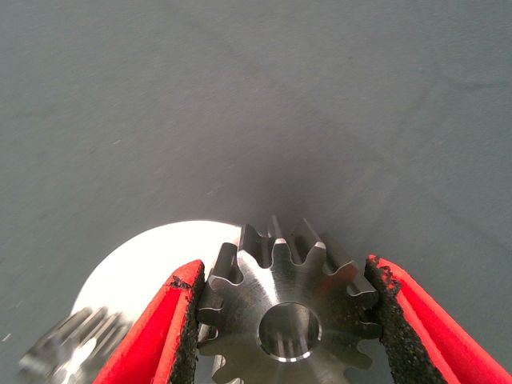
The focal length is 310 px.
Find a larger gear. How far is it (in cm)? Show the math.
Pixel: (285, 300)
Edge pixels: (201, 300), (376, 300)
Size in pixels = 376 - 201 = 175 px
Real size ~ 4.6 cm
Distance from the camera = focal length * real size / size in pixels = 310 * 4.6 / 175 = 8.1 cm
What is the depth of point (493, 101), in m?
0.163
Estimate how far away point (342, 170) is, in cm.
16.1
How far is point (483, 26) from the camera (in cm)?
16.0
